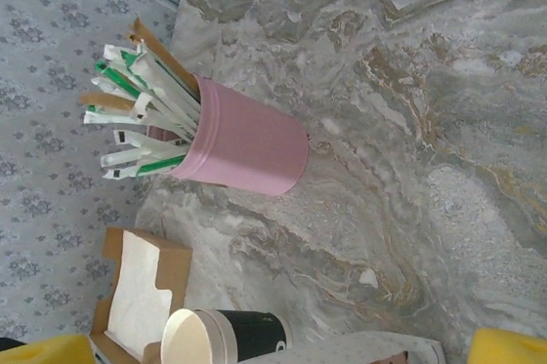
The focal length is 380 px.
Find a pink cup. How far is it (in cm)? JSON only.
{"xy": [249, 146], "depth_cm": 40.1}
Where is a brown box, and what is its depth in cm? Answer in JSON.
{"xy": [175, 258], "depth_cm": 58.2}
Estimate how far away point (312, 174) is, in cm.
45.6
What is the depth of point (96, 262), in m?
0.77
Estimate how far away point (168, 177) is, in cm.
68.6
